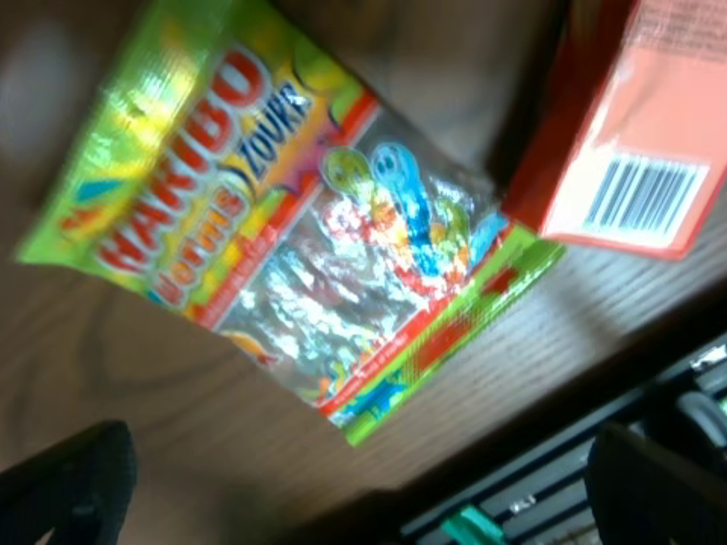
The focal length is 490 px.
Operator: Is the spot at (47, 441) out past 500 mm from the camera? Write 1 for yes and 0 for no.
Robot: 0
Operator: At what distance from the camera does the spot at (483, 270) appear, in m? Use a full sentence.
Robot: The spot at (483, 270) lies at roughly 0.214 m from the camera.
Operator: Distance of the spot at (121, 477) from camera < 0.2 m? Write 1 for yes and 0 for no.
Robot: 1
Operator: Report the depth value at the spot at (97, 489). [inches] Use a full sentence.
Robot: The camera is separated from the spot at (97, 489) by 3.2 in.
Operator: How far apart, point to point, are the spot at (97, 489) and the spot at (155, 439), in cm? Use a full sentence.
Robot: The spot at (97, 489) and the spot at (155, 439) are 22.2 cm apart.
